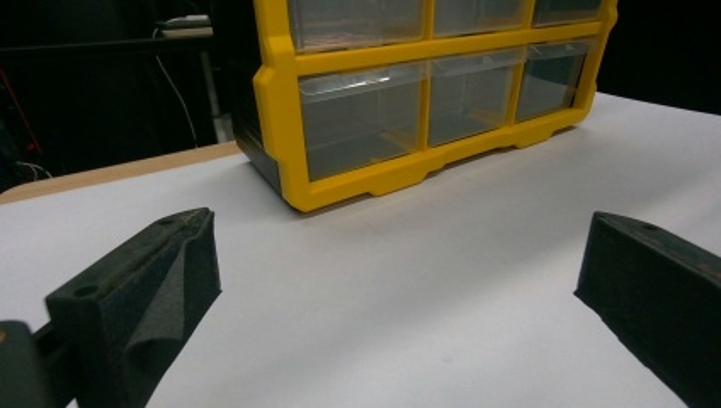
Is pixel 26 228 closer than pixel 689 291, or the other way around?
pixel 689 291

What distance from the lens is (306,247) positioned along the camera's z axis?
0.854ft

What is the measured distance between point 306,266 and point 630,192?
0.932ft

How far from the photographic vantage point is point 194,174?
1.210 ft

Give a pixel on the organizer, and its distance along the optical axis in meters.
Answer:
(425, 94), 0.311 meters

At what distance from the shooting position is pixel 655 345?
76mm

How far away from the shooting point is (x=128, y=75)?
121.9 centimetres

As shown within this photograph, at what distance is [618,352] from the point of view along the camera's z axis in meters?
0.179

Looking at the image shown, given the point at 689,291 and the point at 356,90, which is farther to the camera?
the point at 356,90

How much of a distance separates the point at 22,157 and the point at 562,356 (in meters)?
1.659

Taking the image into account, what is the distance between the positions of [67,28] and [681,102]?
1707 mm

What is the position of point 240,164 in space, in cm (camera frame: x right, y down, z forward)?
(-12.5, -4.2, 38.9)

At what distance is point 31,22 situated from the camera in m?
1.116

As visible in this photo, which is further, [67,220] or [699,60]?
[699,60]

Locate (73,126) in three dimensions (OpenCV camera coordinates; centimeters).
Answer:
(-95.8, -25.8, 122.7)

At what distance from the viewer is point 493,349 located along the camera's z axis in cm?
18.3

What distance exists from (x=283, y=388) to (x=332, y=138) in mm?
181

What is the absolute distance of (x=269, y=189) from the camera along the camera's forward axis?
13.25 inches
